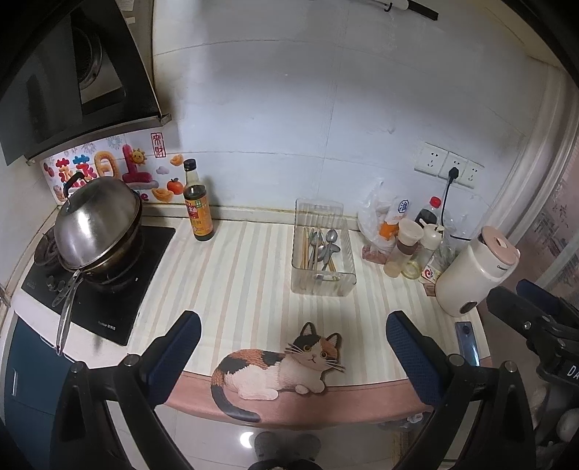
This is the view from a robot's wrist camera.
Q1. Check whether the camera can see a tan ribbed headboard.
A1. No

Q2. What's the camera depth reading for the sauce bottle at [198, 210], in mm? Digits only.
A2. 546

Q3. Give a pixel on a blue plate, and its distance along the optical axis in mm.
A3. No blue plate in view

